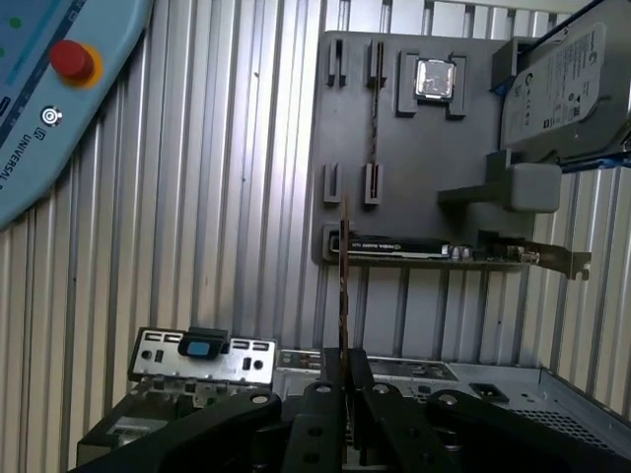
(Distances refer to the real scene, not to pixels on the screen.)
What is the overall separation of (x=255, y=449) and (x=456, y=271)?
0.311m

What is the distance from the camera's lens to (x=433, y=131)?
36.0 cm

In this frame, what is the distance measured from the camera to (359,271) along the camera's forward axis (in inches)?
14.62

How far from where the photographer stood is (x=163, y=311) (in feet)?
1.211

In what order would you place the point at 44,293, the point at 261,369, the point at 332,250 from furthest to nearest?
1. the point at 44,293
2. the point at 332,250
3. the point at 261,369

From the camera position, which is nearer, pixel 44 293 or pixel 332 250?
pixel 332 250

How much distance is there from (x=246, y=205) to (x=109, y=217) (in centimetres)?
12.9

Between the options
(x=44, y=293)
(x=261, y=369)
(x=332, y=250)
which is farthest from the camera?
(x=44, y=293)

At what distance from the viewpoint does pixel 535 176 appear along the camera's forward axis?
0.749 feet

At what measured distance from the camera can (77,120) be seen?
32.8 centimetres

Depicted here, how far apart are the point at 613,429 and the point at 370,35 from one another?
373 millimetres

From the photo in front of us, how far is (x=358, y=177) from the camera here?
0.361 metres

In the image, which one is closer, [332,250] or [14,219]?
[332,250]

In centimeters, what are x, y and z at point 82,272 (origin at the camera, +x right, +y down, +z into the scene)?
(-22.1, 3.0, 36.5)

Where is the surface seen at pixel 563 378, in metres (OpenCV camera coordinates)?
(0.228, 0.128, 0.355)

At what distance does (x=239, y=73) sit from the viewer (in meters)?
0.359

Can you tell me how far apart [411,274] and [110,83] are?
318 mm

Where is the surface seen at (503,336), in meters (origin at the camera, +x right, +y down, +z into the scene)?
(0.184, 0.094, 0.380)

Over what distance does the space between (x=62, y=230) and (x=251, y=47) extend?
24.6 centimetres

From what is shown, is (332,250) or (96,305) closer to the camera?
(332,250)

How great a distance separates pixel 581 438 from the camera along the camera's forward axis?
28.0 cm

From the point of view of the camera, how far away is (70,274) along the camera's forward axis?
0.366 meters

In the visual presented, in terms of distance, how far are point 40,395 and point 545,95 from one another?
51.7cm
